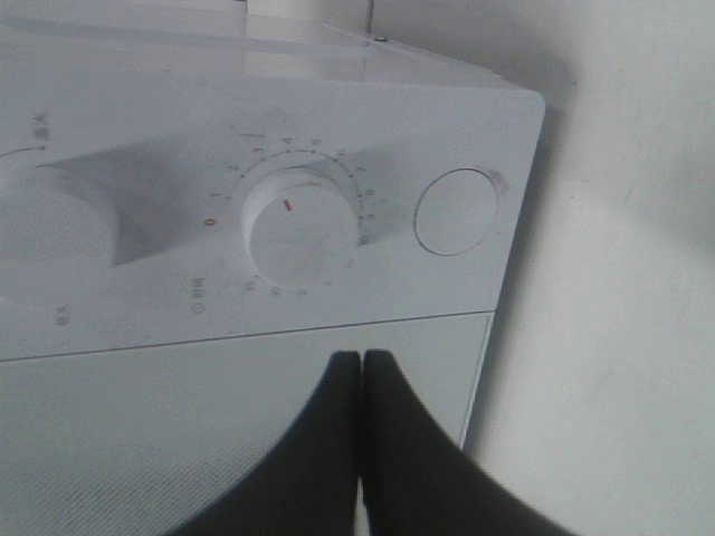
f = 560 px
### Hey, how wide's the round button at x=455, y=211? A rough figure will do.
approx. 0.03 meters

### Estimate how far from the lens the round button at x=455, y=211 is. A rough figure will do.
approx. 0.21 meters

